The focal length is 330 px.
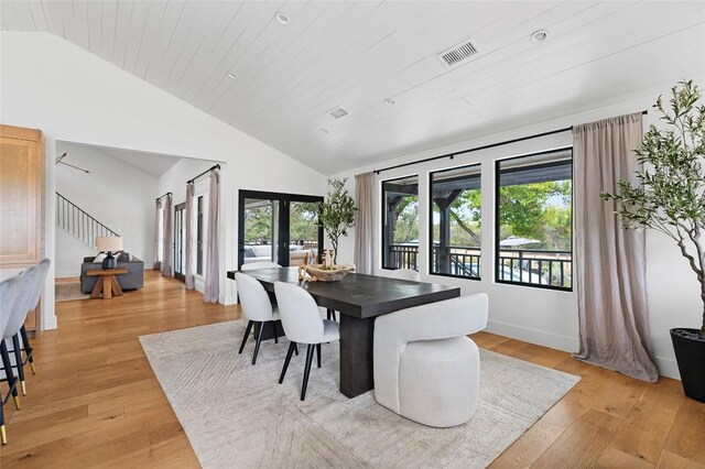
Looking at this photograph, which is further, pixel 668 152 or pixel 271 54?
pixel 271 54

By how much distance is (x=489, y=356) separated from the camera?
3.26 meters

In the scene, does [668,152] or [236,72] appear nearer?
[668,152]

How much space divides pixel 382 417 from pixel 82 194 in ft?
35.7

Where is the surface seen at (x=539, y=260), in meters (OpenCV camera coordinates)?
(2.24, 0.31, 3.93)

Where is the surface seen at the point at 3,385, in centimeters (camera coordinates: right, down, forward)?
(-266, 115, 250)

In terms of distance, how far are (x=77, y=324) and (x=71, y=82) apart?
3.17m

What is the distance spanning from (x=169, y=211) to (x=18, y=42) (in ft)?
17.6

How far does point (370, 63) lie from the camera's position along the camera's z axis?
3248mm

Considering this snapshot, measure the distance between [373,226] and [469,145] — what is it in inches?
81.6

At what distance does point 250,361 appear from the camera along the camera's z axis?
3.06m

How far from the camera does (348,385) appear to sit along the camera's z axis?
2.38 metres

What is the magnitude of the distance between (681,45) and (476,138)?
2.02m

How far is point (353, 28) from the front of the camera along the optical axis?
2.87m

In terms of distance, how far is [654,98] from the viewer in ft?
9.37

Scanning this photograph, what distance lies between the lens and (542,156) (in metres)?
3.78

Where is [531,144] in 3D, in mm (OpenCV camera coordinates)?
(2038, -1022, 3734)

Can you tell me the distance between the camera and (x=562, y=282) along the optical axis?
374 centimetres

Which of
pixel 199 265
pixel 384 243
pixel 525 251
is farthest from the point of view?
pixel 199 265

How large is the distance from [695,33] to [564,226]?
6.21 ft

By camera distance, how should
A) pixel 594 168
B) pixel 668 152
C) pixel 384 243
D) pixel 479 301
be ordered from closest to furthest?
pixel 479 301
pixel 668 152
pixel 594 168
pixel 384 243

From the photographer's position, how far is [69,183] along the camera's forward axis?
29.9 ft

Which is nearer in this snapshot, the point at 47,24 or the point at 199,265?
the point at 47,24
